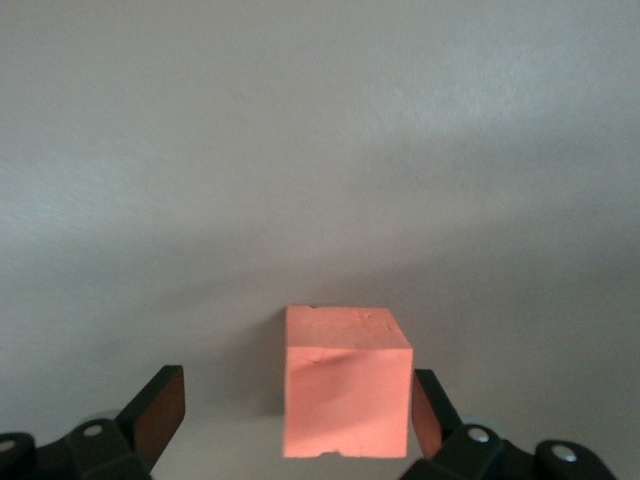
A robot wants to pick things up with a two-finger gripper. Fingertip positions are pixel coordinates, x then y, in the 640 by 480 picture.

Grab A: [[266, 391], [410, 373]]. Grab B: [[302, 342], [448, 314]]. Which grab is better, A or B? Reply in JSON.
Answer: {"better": "A", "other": "finger_hits_object"}

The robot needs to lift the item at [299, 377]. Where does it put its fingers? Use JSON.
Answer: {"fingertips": [[266, 372], [411, 372]]}

